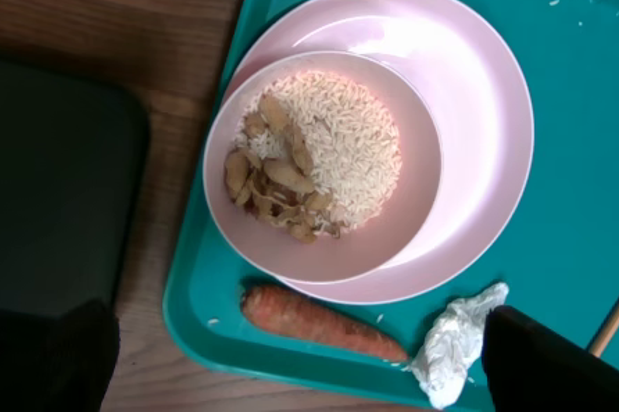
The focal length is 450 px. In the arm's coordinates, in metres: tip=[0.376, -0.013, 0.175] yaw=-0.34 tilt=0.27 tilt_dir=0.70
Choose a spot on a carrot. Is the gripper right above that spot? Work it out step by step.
Carrot: at (281, 312)
Spot straight below the gripper: (261, 166)
Error right in the picture: about 0.010 m
Error up in the picture: about -0.090 m
Picture right, in the arm's axes = (cos(yaw), sin(yaw)) = (cos(-0.34), sin(-0.34)) = (0.943, -0.333)
Picture up, in the arm's axes = (-sin(yaw), cos(yaw)) = (0.333, 0.943)
Move = error right * picture right + error up * picture up = 0.010 * (0.943, -0.333) + (-0.090) * (0.333, 0.943) = (-0.021, -0.088) m
New position = tip + move = (0.376, -0.013) + (-0.021, -0.088) = (0.355, -0.101) m
Distance to move = sqrt((-0.021)^2 + (-0.088)^2) = 0.090 m
Lined up (within 0.02 m)? 0.090 >= 0.02, so no
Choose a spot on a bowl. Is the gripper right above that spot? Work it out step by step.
Bowl: at (333, 260)
Spot straight below the gripper: (261, 166)
Error right in the picture: about 0.039 m
Error up in the picture: about -0.053 m
Picture right, in the arm's axes = (cos(yaw), sin(yaw)) = (cos(-0.34), sin(-0.34)) = (0.943, -0.333)
Picture up, in the arm's axes = (-sin(yaw), cos(yaw)) = (0.333, 0.943)
Move = error right * picture right + error up * picture up = 0.039 * (0.943, -0.333) + (-0.053) * (0.333, 0.943) = (0.019, -0.063) m
New position = tip + move = (0.376, -0.013) + (0.019, -0.063) = (0.395, -0.076) m
Distance to move = sqrt(0.019^2 + (-0.063)^2) = 0.066 m
Lined up (within 0.02 m)? 0.066 >= 0.02, so no
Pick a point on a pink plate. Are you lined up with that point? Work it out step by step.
Pink plate: at (394, 22)
Spot straight below the gripper: (261, 166)
Error right in the picture: about 0.077 m
Error up in the picture: about 0.077 m
Picture right, in the arm's axes = (cos(yaw), sin(yaw)) = (cos(-0.34), sin(-0.34)) = (0.943, -0.333)
Picture up, in the arm's axes = (-sin(yaw), cos(yaw)) = (0.333, 0.943)
Move = error right * picture right + error up * picture up = 0.077 * (0.943, -0.333) + 0.077 * (0.333, 0.943) = (0.098, 0.047) m
New position = tip + move = (0.376, -0.013) + (0.098, 0.047) = (0.474, 0.034) m
Distance to move = sqrt(0.098^2 + 0.047^2) = 0.109 m
Lined up (within 0.02 m)? 0.109 >= 0.02, so no
